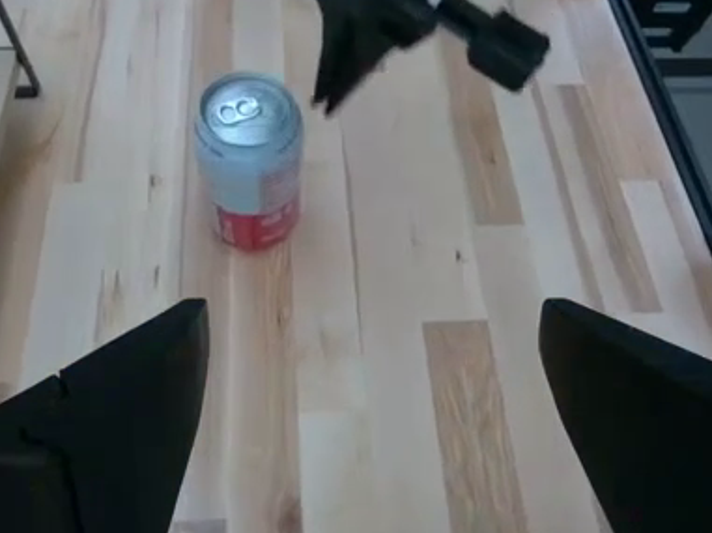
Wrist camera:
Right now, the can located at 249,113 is 237 millimetres from the gripper tips.
